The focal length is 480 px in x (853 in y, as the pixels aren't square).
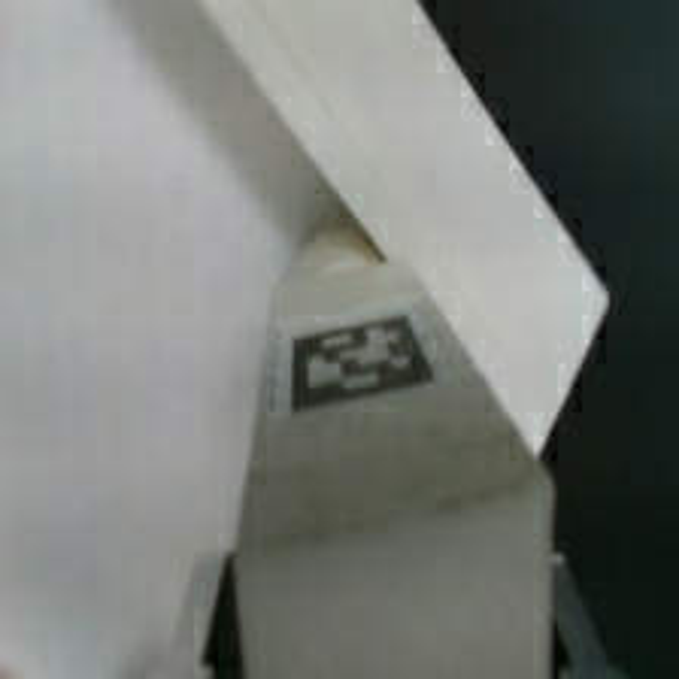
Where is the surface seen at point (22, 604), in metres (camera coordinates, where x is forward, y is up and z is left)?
(0.139, -0.044, 0.094)

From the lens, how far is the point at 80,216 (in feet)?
0.404

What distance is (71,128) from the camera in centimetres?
11.9

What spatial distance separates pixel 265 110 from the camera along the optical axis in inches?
4.84

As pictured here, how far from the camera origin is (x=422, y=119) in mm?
102

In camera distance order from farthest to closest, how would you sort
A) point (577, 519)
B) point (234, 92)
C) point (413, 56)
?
point (577, 519) > point (234, 92) > point (413, 56)

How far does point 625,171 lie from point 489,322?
0.061 m

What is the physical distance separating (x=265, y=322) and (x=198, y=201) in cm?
2.5

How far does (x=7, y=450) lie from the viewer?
5.16 inches

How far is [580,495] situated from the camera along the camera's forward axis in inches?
6.12

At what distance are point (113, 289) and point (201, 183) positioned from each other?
2.8cm

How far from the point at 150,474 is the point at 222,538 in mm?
23

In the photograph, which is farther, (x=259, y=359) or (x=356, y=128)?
(x=259, y=359)

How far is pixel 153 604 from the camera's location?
5.64 inches

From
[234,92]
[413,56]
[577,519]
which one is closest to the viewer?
[413,56]

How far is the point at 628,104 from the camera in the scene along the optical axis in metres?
0.136

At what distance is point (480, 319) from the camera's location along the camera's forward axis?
0.111 metres

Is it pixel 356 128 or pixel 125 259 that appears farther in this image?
pixel 125 259

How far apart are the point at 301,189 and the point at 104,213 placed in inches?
1.99

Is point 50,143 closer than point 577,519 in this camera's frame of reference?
Yes

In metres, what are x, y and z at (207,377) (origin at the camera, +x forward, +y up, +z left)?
(0.133, -0.007, 0.038)

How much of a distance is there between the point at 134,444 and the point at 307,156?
6.6cm

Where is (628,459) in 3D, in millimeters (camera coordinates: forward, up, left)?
(155, -23, -92)
